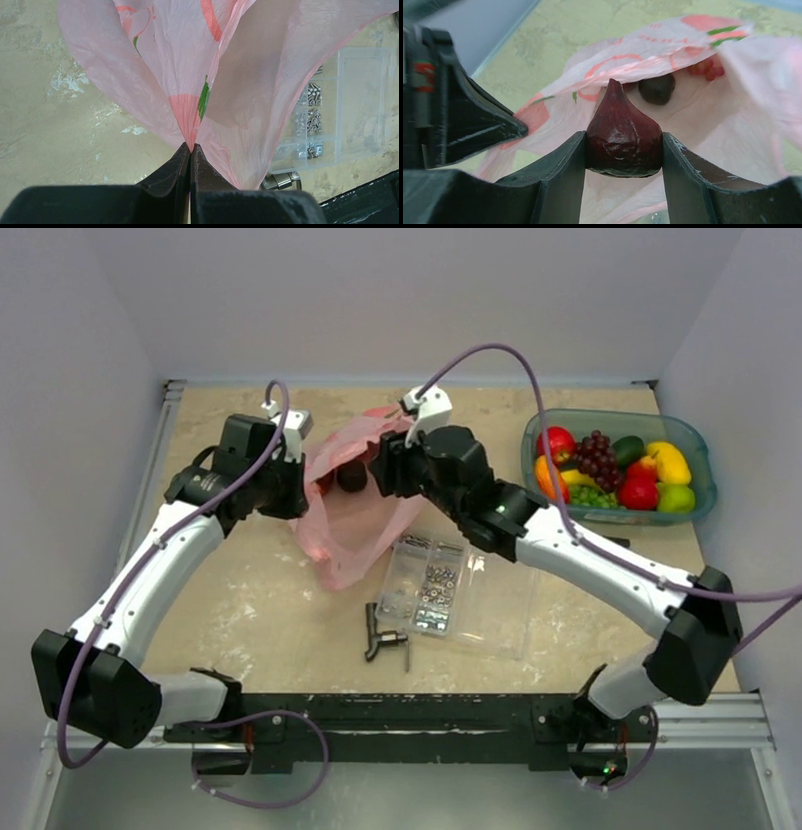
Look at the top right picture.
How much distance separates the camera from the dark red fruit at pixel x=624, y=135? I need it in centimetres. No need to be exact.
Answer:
About 12 cm.
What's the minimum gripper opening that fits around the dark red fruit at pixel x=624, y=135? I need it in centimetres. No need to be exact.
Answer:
About 4 cm.
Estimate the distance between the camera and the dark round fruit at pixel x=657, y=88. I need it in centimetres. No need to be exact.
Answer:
About 39 cm.
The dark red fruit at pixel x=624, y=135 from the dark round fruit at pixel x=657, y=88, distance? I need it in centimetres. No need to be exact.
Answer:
About 28 cm.
